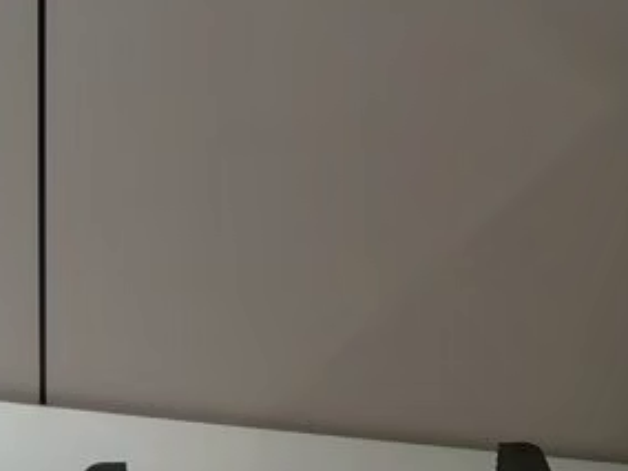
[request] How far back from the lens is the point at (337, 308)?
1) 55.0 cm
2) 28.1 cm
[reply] 1
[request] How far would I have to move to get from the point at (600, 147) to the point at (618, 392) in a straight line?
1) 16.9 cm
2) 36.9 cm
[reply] 1
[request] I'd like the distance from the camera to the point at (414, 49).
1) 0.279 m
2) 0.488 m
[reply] 2
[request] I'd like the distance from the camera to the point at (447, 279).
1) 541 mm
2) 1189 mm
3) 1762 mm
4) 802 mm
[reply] 1
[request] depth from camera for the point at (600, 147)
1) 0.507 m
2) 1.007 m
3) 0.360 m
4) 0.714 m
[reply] 1
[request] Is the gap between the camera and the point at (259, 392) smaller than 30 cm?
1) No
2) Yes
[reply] 1
